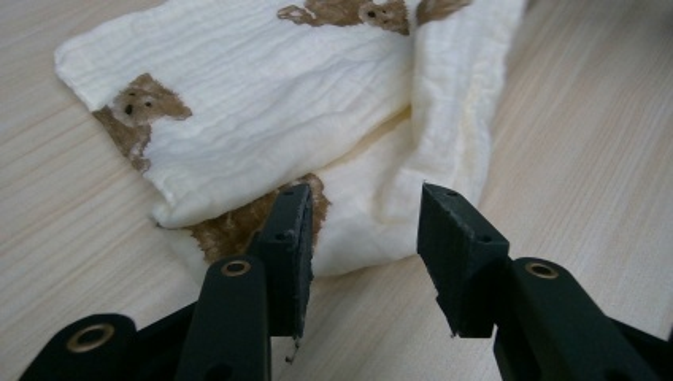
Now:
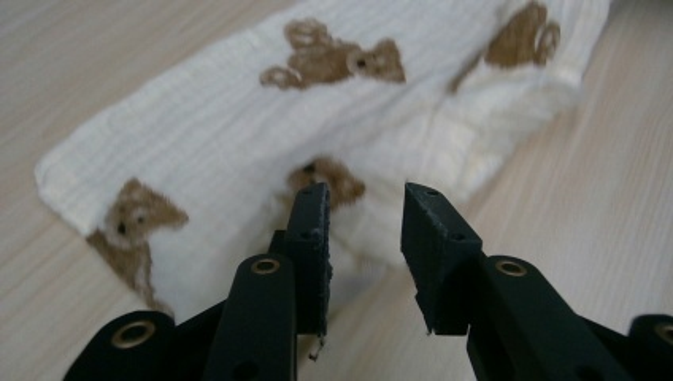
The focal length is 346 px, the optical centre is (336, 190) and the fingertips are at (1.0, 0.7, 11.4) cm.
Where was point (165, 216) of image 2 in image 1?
[171, 108]
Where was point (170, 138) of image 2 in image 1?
[187, 48]
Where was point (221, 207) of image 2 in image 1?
[224, 108]
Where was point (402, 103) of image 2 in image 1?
[405, 53]
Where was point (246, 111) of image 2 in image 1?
[261, 36]
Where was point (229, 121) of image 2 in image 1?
[244, 42]
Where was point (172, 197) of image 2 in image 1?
[180, 95]
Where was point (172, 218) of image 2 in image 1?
[177, 110]
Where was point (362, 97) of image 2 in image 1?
[369, 41]
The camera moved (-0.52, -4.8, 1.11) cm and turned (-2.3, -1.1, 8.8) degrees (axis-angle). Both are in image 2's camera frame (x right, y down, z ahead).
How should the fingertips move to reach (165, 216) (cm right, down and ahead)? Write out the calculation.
Same point in image 1: (171, 108)
Lens distortion: small
Without the rotation = (171, 108) rotated by (2.3, 1.1, -8.8) degrees = (166, 120)
Disparity in y = 120 - 216 = -96 px
Pixels from centre = 120 - 190 = -70 px
Depth = (focal length × move down - pixels from centre × move ahead) / disparity = (346 × (-4.8) - (-70) × 1.11) / (-96) = (-1660.8 - (-77.7)) / (-96) = -1583.1 / (-96) = 16.5 cm
Right of the camera = (x - centre x) × depth / focal length = (165 - 336) × 16.5 / 346 = -8.2 cm
Down from the camera = (y - centre y) × depth / focal length = (216 - 190) × 16.5 / 346 = 1.2 cm
From the fingertips = (right, down, depth) - fingertips = (-8.2, 1.2, 16.5) - (1.0, 0.7, 11.4) = (-9.2, 0.5, 5.1) cm
Between the fingers? no
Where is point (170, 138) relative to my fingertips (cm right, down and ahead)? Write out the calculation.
Same point in image 1: (187, 48)
Lens distortion: small
Without the rotation = (187, 48) rotated by (2.3, 1.1, -8.8) degrees = (171, 57)
Disparity in y = 57 - 138 = -81 px
Pixels from centre = 57 - 190 = -133 px
Depth = (focal length × move down - pixels from centre × move ahead) / disparity = (346 × (-4.8) - (-133) × 1.11) / (-81) = (-1660.8 - (-147.63)) / (-81) = -1513.17 / (-81) = 18.7 cm
Right of the camera = (x - centre x) × depth / focal length = (170 - 336) × 18.7 / 346 = -9.0 cm
Down from the camera = (y - centre y) × depth / focal length = (138 - 190) × 18.7 / 346 = -2.8 cm
From the fingertips = (right, down, depth) - fingertips = (-9.0, -2.8, 18.7) - (1.0, 0.7, 11.4) = (-10.0, -3.5, 7.3) cm
Between the fingers? no
